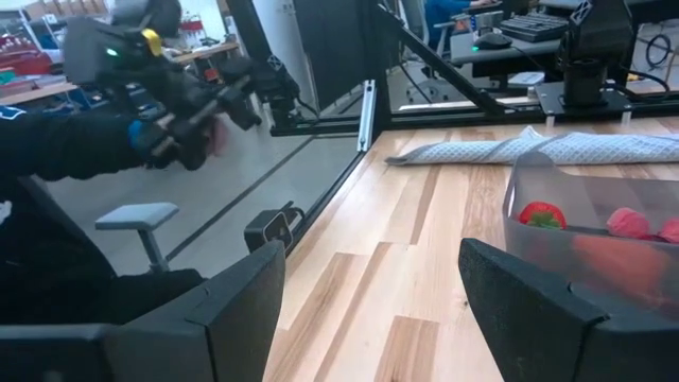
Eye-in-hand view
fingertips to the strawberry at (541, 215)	27.5 cm
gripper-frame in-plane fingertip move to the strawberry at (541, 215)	17.7 cm to the right and 7.7 cm down
